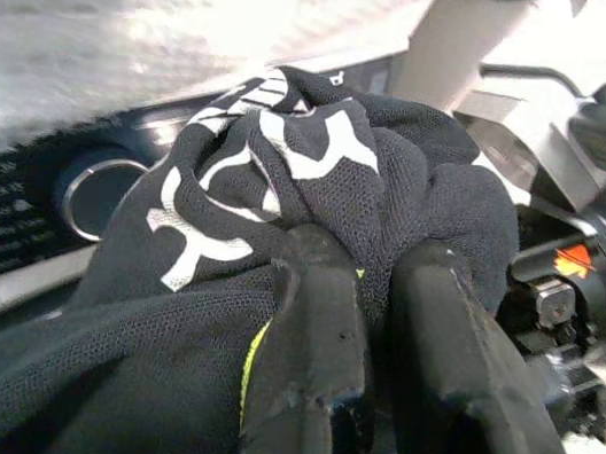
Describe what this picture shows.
Two dark gripper fingers are at a bunched-up black mesh fabric with white markings, in front of a dark panel with a round silver-rimmed dial, with mechanical parts on the right.
What's the camera's distance to the black garment at pixel <297, 198>? No need to be exact. Answer in a sentence.
In this image, the depth of the black garment at pixel <297, 198> is roughly 4 inches.
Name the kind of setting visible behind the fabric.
An appliance-like dark control panel
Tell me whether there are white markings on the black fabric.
Yes, the black fabric has white markings on it.
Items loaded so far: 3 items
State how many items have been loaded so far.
3 items have been loaded so far.
